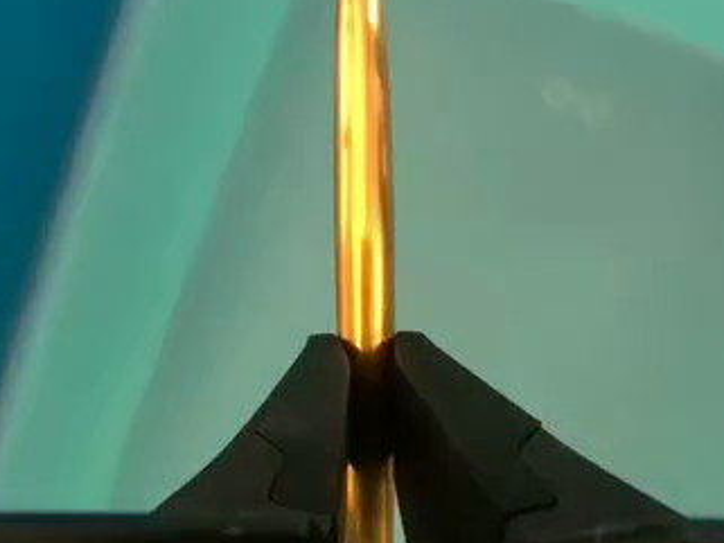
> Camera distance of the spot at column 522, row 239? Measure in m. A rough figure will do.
Estimated at 0.19 m.
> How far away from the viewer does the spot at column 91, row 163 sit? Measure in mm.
Its depth is about 209 mm.
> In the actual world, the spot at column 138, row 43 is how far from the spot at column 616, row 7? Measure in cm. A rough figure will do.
Approximately 13 cm.
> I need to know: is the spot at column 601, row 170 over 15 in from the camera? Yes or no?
no
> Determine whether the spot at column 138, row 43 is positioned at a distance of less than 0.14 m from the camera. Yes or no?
no
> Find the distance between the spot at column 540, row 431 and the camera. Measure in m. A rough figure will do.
Close to 0.08 m.
